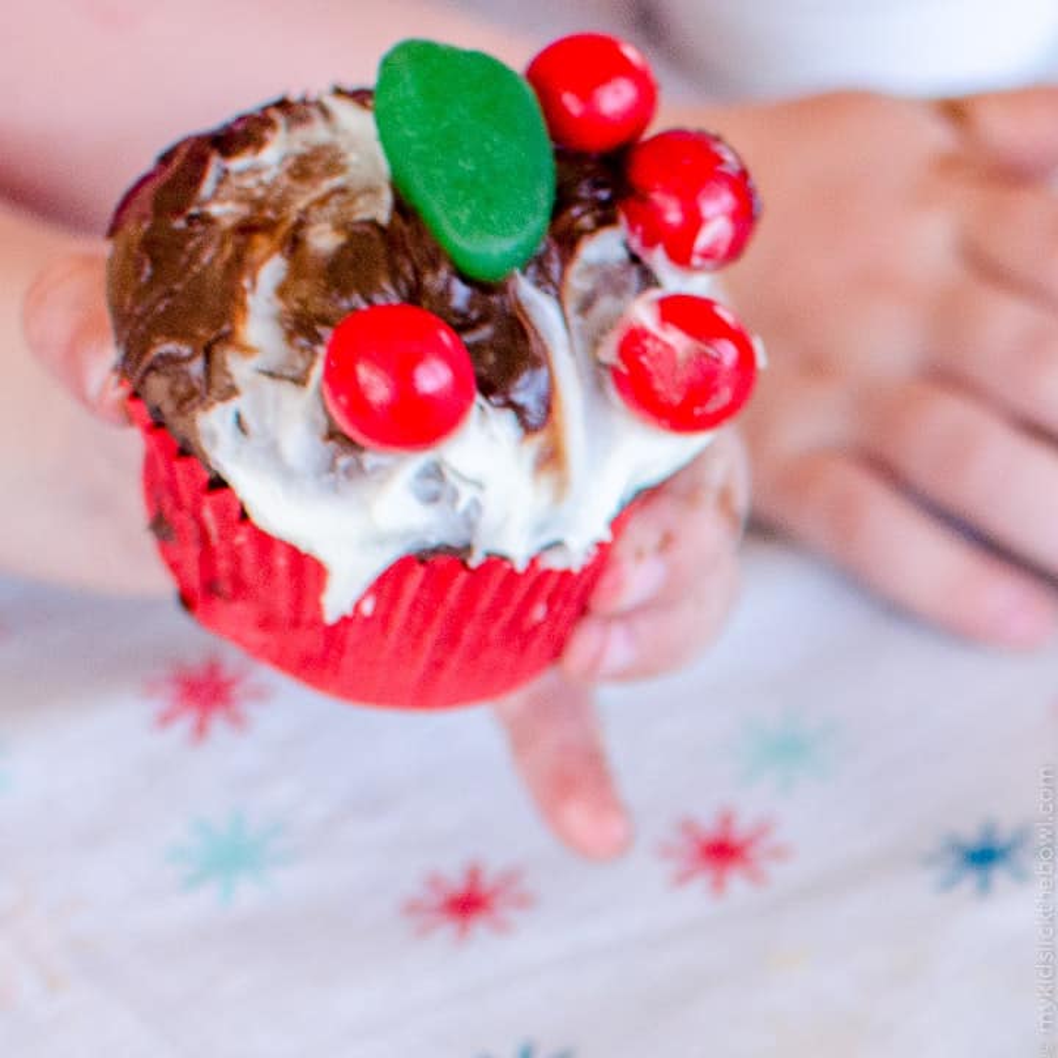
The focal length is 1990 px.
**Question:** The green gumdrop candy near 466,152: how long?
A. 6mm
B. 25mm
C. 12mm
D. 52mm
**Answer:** B

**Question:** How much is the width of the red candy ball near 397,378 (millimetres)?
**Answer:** 15mm

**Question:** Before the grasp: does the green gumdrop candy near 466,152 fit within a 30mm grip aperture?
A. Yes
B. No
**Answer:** A

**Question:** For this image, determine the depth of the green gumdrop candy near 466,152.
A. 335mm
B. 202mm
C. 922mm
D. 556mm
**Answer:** B

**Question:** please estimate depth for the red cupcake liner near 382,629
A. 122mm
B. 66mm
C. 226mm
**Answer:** C

